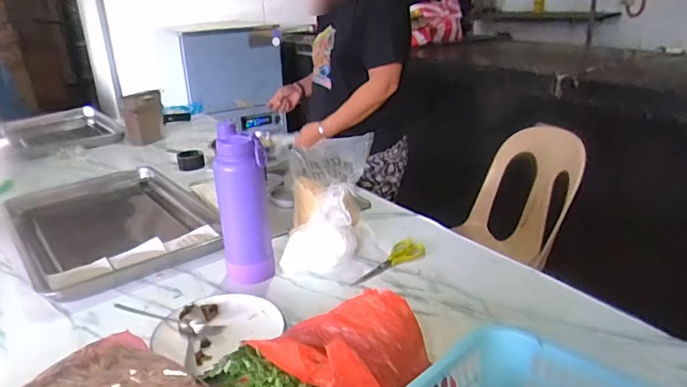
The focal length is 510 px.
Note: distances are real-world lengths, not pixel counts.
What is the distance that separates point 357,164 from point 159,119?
123.7 cm

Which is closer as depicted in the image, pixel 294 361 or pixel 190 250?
pixel 294 361

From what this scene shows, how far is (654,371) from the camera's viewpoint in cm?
73.5

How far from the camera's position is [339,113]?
4.884 feet

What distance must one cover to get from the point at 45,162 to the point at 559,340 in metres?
1.72

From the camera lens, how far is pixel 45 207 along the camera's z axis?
1.36 meters

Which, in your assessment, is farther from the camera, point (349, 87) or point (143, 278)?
point (349, 87)

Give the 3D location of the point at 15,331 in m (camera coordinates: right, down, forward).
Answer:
(-0.565, 0.238, 0.857)

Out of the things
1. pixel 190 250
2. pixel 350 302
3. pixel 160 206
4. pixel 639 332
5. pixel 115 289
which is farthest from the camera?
pixel 160 206

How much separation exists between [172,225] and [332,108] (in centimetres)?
58.3

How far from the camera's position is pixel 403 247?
106.0cm

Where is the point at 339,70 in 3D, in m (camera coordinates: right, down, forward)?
(-0.013, -0.358, 1.490)

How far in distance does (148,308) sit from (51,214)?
0.62 metres

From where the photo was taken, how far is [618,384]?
0.53m

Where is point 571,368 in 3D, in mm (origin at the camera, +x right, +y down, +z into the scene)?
(250, 192, 564)

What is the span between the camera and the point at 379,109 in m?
1.47

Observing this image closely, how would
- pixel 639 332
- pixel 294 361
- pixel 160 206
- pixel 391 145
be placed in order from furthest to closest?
pixel 391 145
pixel 160 206
pixel 639 332
pixel 294 361

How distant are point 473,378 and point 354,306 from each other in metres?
0.17

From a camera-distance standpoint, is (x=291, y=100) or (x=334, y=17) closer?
(x=334, y=17)

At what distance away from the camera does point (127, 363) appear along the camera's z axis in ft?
2.04

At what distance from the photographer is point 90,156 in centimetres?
181.7

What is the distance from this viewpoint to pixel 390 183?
1581 millimetres

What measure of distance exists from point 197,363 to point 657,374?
65.9 centimetres
